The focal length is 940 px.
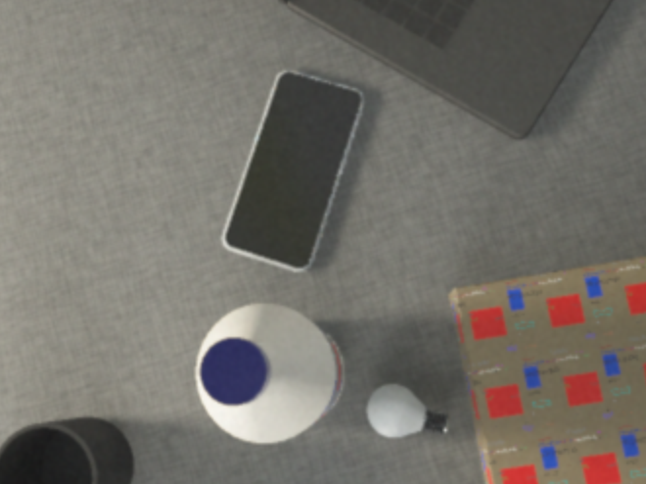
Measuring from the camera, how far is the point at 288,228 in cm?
71.6

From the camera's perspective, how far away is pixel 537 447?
636 millimetres

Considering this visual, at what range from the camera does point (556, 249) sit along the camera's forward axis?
27.99 inches

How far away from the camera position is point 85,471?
70.4cm

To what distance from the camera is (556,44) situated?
720 millimetres

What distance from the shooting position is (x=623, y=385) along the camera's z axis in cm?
63.8

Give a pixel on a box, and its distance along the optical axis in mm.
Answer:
(643,377), 638 mm

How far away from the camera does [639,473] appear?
630 mm

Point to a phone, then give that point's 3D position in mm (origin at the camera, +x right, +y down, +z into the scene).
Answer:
(294, 171), at (-22, -54, 722)

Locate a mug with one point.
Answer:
(59, 483)

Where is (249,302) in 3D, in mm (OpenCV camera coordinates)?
(-56, 46, 719)

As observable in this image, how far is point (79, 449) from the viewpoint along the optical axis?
0.707m
